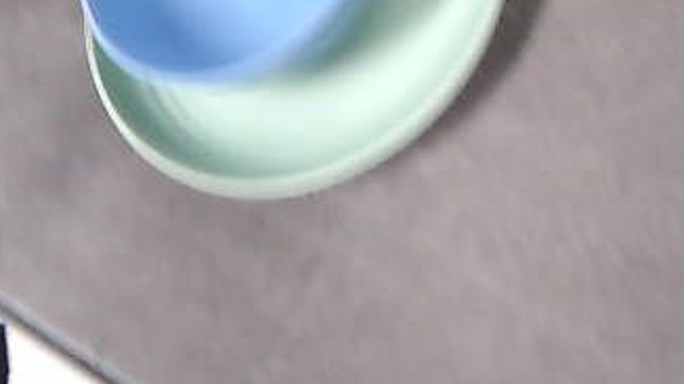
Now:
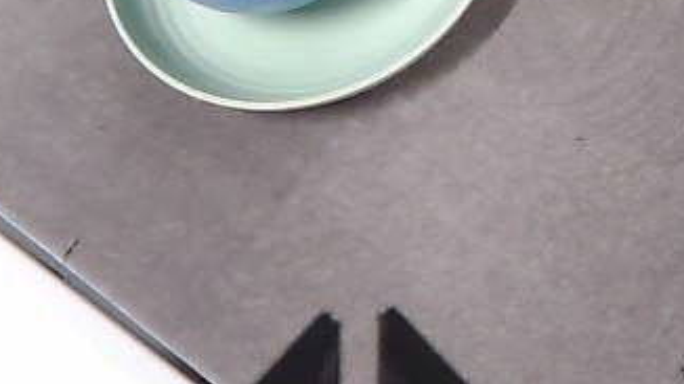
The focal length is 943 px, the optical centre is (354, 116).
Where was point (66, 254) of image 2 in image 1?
[96, 349]
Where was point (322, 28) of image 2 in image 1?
[327, 82]
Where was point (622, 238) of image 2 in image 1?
[683, 291]
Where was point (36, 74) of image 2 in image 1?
[43, 163]
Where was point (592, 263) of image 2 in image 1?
[653, 323]
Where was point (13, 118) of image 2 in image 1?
[26, 214]
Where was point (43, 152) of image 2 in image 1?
[60, 248]
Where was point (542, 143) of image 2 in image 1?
[581, 189]
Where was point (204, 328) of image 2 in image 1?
out of view
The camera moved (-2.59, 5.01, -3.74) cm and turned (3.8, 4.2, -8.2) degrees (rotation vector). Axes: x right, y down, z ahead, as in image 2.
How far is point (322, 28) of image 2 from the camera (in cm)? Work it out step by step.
Same point in image 1: (327, 82)
Lens distortion: small
Corrected for the turn = (327, 82) rotated by (-3.8, -4.2, 8.2) degrees = (258, 136)
Disparity in y = 136 - 28 = 108 px
Pixels from centre = 136 - 116 = 20 px
Depth = (focal length · move down - pixels from centre · move ahead) / disparity = (943 · 5.01 - 20 · (-3.74)) / 108 = (4724.43 - (-74.8)) / 108 = 4799.23 / 108 = 44.4 cm
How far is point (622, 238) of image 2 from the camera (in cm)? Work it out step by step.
Same point in image 1: (683, 291)
Lens distortion: small
Corrected for the turn = (683, 291) rotated by (-3.8, -4.2, 8.2) degrees = (580, 392)
Disparity in y = 392 - 238 = 154 px
Pixels from centre = 392 - 116 = 276 px
Depth = (focal length · move down - pixels from centre · move ahead) / disparity = (943 · 5.01 - 276 · (-3.74)) / 154 = (4724.43 - (-1032.24)) / 154 = 5756.67 / 154 = 37.4 cm
